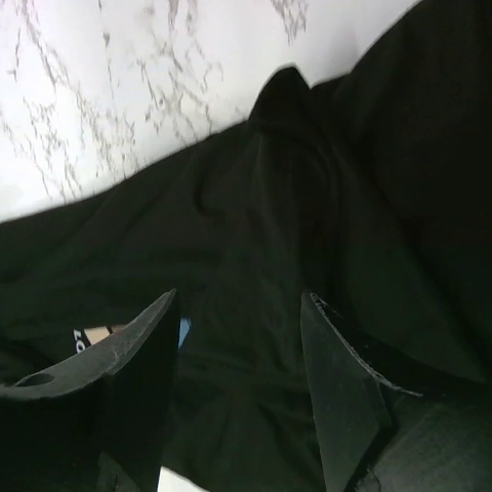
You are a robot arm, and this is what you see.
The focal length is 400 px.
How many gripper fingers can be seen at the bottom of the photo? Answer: There are two gripper fingers.
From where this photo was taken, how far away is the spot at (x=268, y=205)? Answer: 194 millimeters
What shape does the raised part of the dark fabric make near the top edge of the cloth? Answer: It makes a narrow, rounded peak.
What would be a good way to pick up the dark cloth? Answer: Pinch a raised fold and lift gently.
